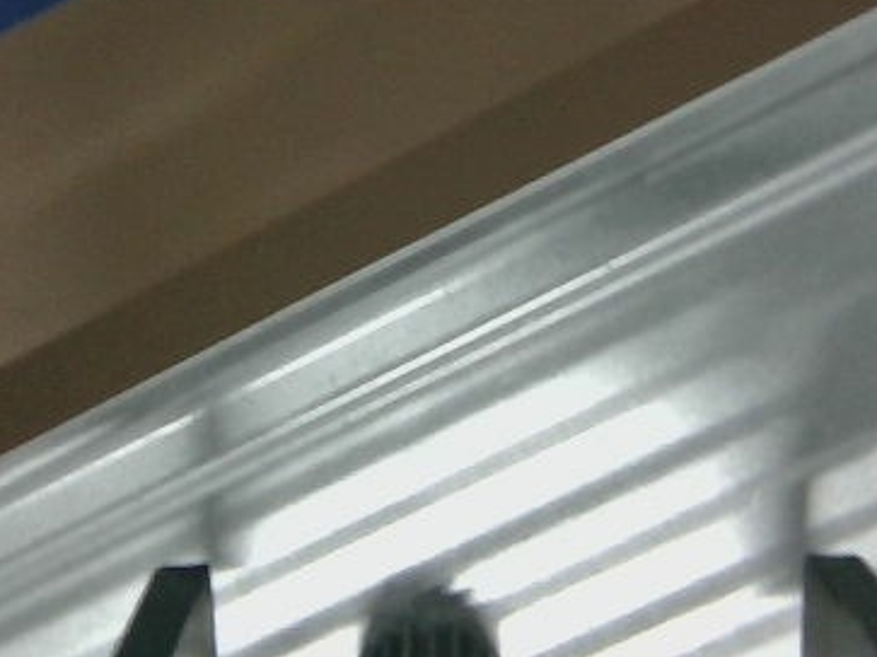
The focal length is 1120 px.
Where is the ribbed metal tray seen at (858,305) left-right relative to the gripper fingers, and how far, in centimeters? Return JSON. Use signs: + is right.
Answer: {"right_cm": 4.7}
